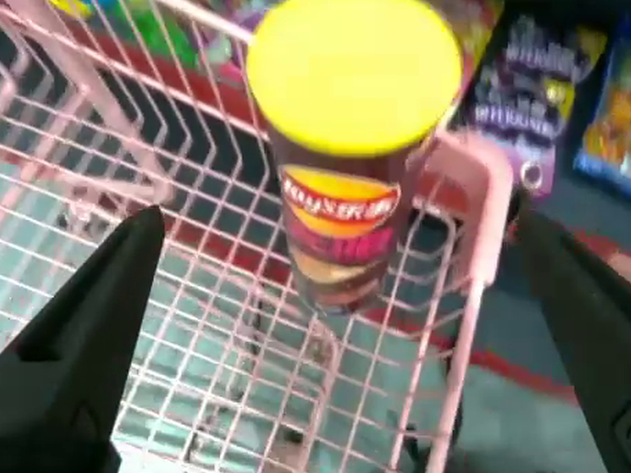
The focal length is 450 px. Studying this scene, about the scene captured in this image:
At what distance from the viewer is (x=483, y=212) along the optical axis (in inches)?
9.21

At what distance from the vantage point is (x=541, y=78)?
0.510 meters

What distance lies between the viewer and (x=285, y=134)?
0.138 meters

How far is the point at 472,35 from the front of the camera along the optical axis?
1.668ft

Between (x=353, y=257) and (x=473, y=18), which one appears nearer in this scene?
(x=353, y=257)

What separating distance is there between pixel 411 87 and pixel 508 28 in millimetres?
496

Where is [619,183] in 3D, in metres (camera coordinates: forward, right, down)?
(0.456, 0.308, -0.054)

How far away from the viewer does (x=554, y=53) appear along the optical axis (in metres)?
0.524

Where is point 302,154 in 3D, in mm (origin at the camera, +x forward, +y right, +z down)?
(144, -4, -26)

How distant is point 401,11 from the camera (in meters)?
0.151

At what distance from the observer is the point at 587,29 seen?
54.3 centimetres

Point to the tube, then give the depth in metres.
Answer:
(353,57), 0.145 metres

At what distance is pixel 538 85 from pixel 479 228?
362 millimetres

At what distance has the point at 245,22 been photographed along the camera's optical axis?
1.569 feet

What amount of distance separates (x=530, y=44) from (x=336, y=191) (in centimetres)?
49.3

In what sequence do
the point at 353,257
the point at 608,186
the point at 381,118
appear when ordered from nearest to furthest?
the point at 381,118 < the point at 353,257 < the point at 608,186

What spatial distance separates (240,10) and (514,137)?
32.5cm

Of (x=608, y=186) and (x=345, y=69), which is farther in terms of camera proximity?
(x=608, y=186)
